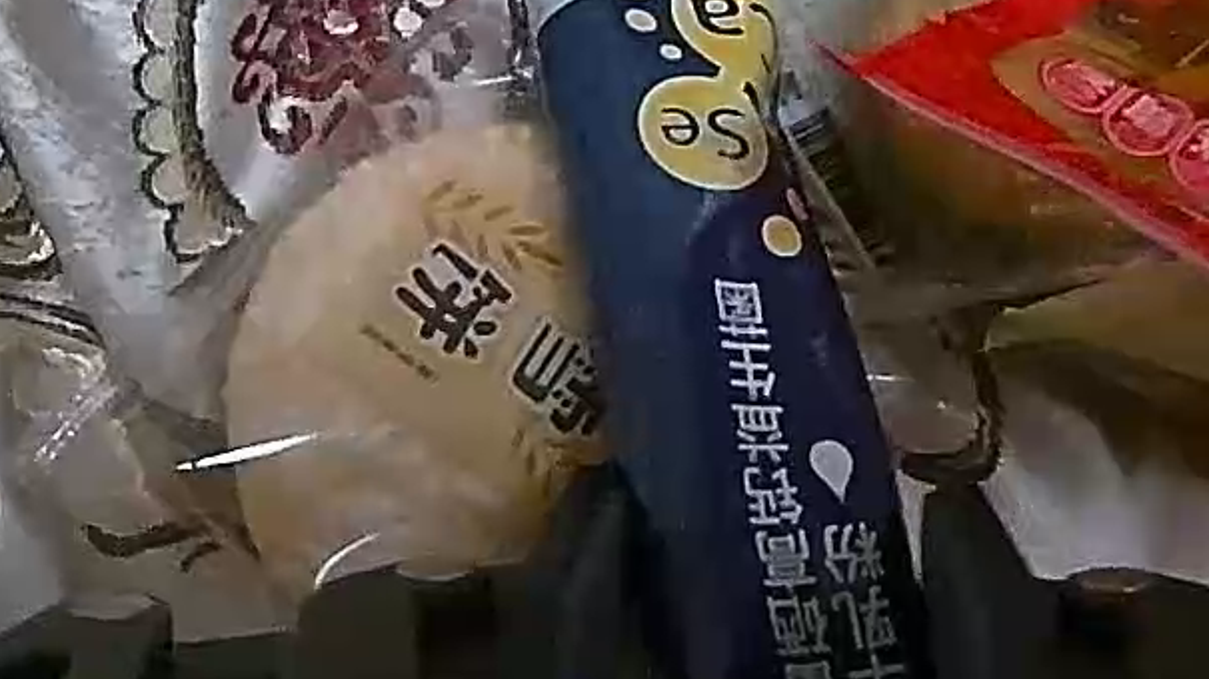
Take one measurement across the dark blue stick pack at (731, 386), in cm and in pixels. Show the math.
True span ≈ 2.9 cm
Edges: (606, 419), (861, 354)
Span in pixels = √((861 − 606)² + (419 − 354)²) = 263 px
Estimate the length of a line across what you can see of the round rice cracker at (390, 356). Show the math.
True span ≈ 4.1 cm
Edges: (223, 383), (586, 326)
Span in pixels = √((586 − 223)² + (383 − 326)²) = 367 px
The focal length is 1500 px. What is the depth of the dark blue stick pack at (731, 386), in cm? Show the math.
Distance from the camera = focal length × true span ÷ span in pixels = 1500 × 2.9 ÷ 263 = 16.5 cm
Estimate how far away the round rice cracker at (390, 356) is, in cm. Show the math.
Distance from the camera = focal length × true span ÷ span in pixels = 1500 × 4.1 ÷ 367 = 16.8 cm
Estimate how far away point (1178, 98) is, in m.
0.167
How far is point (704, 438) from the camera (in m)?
0.154
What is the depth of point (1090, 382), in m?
0.200
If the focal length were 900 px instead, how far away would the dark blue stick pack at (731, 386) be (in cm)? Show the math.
Distance from the camera = focal length × true span ÷ span in pixels = 900 × 2.9 ÷ 263 = 9.9 cm
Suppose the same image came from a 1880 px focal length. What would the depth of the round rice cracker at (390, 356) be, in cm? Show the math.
Distance from the camera = focal length × true span ÷ span in pixels = 1880 × 4.1 ÷ 367 = 21.0 cm
